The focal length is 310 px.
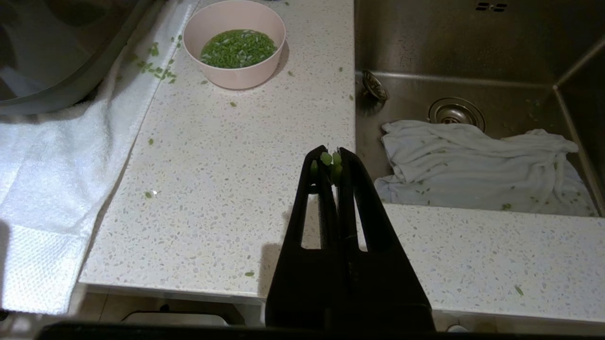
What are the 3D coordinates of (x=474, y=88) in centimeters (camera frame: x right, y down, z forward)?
(37.9, -18.4, 67.2)

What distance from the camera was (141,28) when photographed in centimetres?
42.5

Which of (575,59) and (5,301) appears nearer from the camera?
(5,301)

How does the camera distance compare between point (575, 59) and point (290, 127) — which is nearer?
point (290, 127)

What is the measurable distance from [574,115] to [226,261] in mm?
768

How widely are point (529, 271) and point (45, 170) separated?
0.51m

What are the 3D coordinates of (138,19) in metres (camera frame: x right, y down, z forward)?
(-0.217, -0.198, 0.391)

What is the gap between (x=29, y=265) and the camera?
11.67 inches

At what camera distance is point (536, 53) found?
1.992 ft

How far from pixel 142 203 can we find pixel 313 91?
0.24 m

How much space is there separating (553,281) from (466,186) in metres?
0.29

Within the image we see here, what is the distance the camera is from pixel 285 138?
355 mm

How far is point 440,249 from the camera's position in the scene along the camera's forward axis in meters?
0.30

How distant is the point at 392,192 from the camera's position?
1.822 feet

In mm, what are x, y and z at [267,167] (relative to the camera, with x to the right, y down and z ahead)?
(-42, -4, 341)

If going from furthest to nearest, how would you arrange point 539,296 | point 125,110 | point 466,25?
point 466,25
point 125,110
point 539,296

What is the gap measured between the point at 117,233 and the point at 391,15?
0.56 m

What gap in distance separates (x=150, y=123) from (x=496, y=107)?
67.5cm

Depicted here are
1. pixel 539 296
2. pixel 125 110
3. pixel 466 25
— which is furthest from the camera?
pixel 466 25

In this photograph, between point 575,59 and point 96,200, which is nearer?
point 96,200

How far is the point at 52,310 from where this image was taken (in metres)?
0.28

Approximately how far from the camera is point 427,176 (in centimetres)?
56.1

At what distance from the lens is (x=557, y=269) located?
0.945 ft
